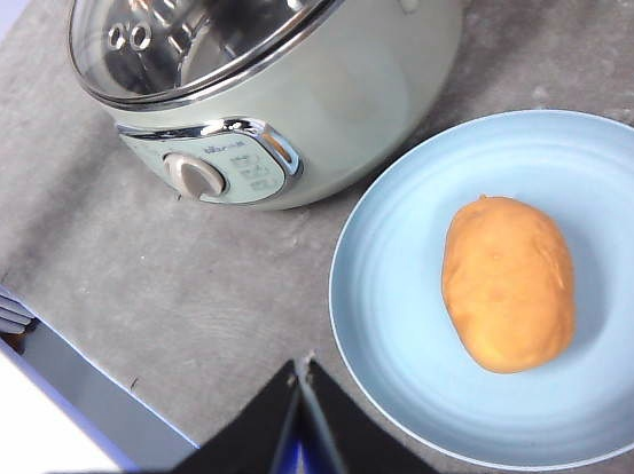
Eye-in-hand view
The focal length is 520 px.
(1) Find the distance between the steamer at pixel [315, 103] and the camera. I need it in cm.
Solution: About 28.0 cm from the camera.
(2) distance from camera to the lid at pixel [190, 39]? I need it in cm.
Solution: 40.6 cm, roughly.
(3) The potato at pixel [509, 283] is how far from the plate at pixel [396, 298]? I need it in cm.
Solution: Just about 8.9 cm.
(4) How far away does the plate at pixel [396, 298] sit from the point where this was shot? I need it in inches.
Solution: I'd estimate 12.5 in.
